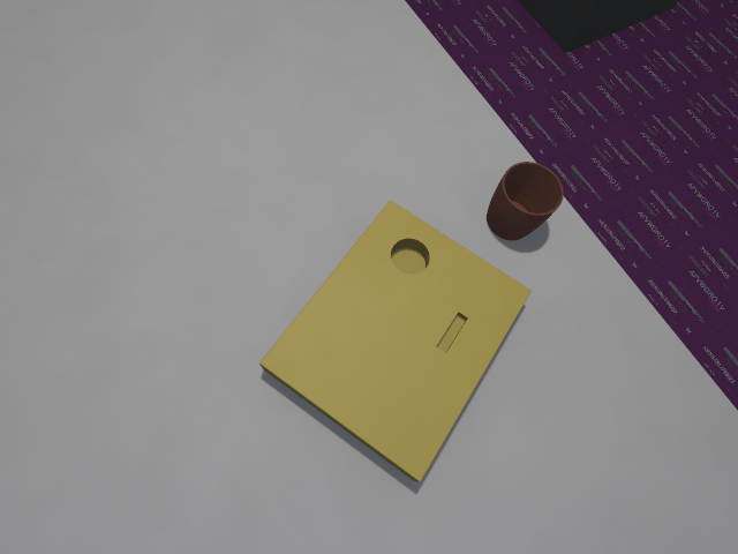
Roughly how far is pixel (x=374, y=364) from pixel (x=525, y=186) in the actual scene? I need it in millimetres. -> 207 mm
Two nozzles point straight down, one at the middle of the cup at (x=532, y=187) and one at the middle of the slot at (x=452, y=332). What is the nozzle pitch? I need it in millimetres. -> 130 mm
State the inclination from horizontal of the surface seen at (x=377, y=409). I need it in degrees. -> 0 degrees
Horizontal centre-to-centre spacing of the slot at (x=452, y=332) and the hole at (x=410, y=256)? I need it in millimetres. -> 68 mm
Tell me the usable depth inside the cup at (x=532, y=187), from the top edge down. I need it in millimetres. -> 50 mm
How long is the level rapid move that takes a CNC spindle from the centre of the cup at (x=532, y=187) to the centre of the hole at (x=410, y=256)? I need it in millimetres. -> 109 mm
